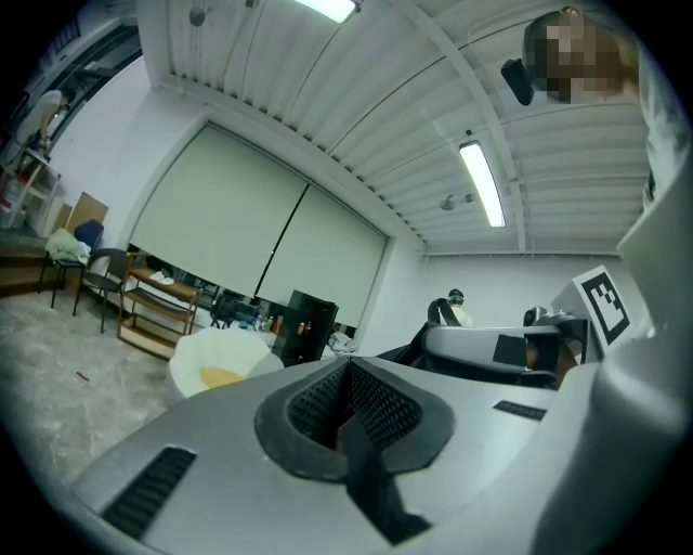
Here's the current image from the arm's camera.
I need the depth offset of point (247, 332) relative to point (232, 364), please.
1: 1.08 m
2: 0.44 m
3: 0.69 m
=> 2
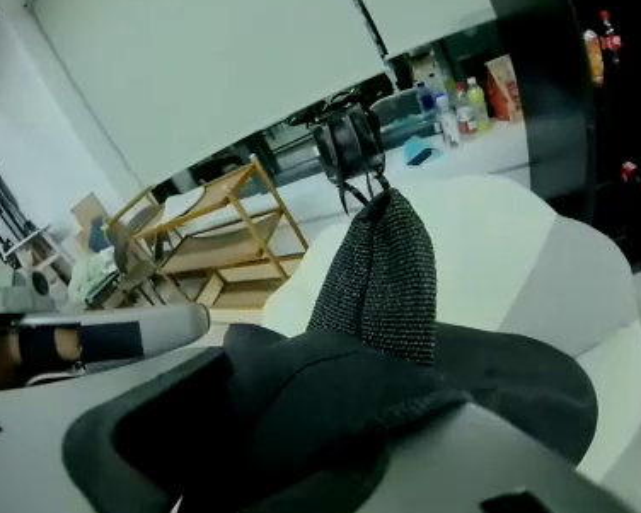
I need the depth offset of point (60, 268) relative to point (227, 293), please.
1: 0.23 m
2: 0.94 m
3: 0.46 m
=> 3
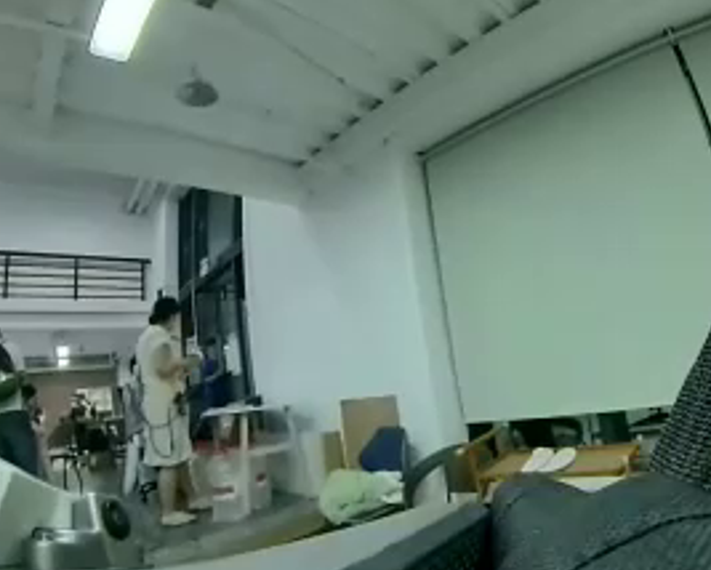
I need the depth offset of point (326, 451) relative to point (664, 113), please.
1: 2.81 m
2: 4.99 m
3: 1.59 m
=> 3
